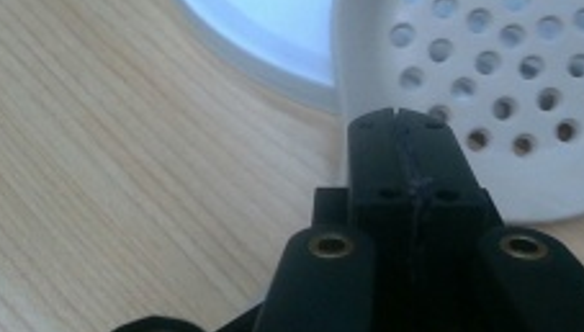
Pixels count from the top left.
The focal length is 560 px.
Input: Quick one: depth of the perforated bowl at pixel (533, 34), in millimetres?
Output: approximately 148 mm
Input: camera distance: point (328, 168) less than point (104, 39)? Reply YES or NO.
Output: YES
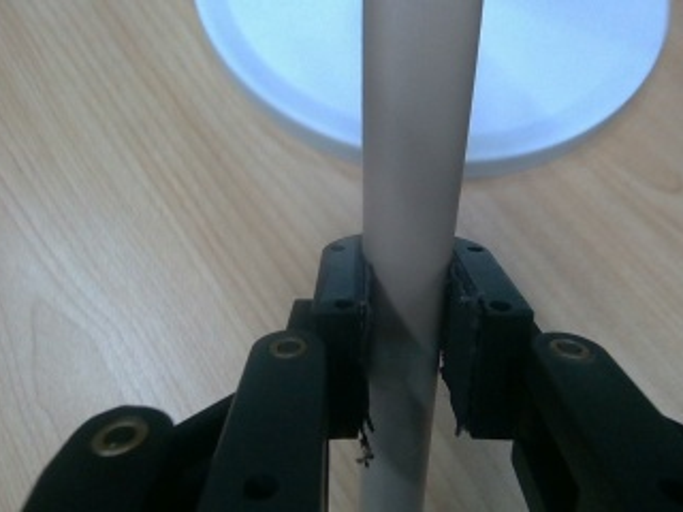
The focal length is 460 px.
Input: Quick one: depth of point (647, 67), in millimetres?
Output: approximately 183 mm
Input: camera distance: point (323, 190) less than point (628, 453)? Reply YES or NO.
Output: NO
